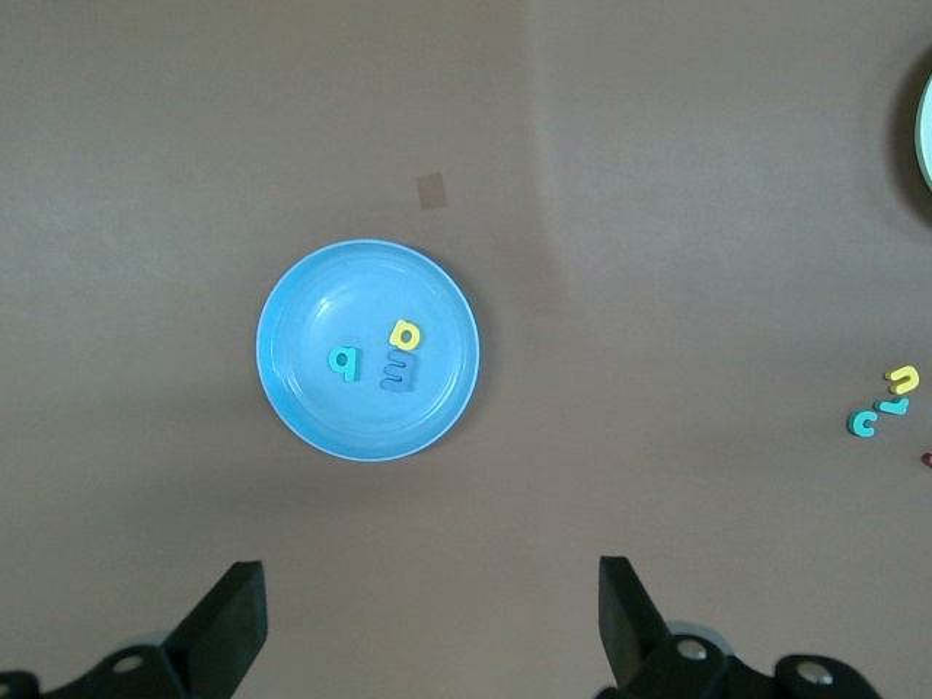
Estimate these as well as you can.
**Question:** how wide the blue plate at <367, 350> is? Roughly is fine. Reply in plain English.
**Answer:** The blue plate at <367, 350>: about 8 in.

